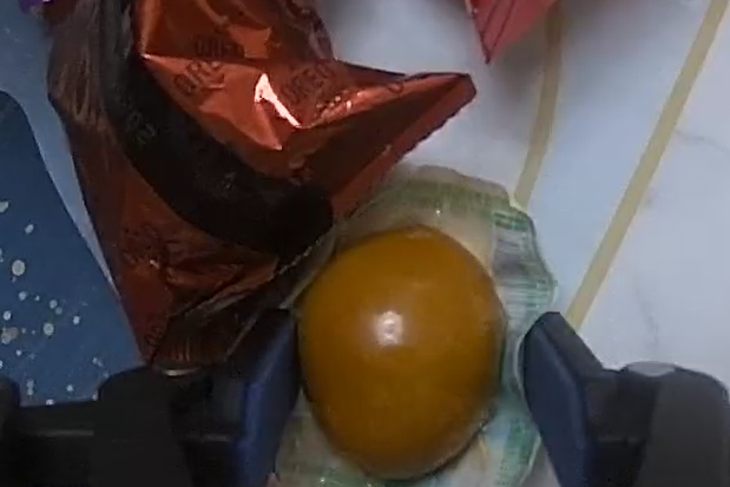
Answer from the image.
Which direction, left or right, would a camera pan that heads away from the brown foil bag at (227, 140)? right
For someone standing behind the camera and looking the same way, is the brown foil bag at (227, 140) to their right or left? left
